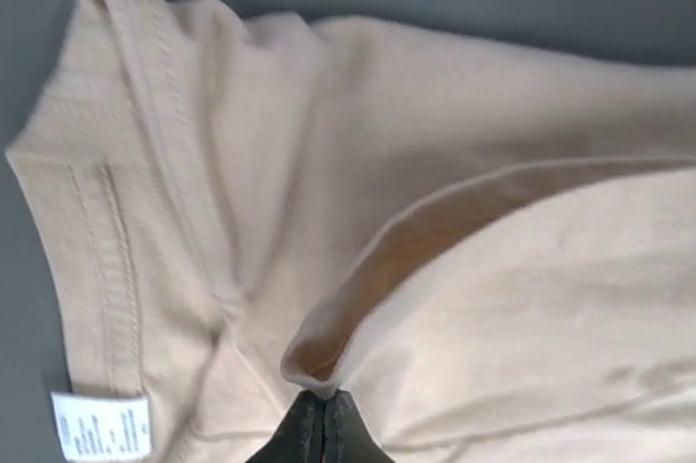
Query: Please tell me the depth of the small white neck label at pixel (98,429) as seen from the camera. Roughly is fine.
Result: About 0.21 meters.
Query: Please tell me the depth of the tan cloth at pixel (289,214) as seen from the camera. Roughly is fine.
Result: About 0.18 meters.
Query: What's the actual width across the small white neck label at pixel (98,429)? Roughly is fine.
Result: It's about 0.03 meters across.
